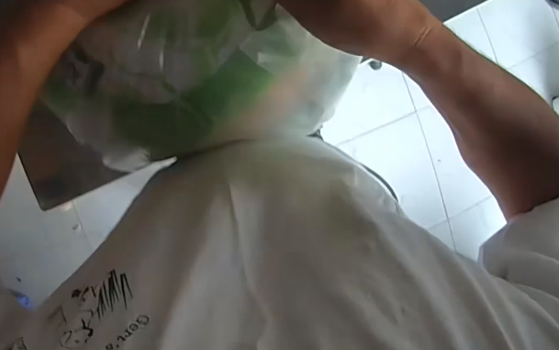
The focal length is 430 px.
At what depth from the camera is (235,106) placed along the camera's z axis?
33.3 cm

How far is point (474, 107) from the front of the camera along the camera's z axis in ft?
0.922

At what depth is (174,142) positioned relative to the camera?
338mm

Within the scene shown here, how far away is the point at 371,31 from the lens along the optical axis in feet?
0.809

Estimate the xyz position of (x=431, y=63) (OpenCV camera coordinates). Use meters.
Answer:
(0.101, -0.068, 0.264)

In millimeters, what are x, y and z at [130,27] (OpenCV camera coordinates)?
(-110, -110, 295)

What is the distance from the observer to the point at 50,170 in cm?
59.3

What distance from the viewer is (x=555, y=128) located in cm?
28.9

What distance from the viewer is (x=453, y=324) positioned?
19.4cm

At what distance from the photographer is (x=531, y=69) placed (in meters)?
1.396

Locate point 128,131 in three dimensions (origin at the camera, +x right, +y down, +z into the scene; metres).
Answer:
(-0.123, -0.035, 0.337)

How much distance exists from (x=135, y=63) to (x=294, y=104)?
0.139m

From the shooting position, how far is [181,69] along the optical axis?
300 millimetres
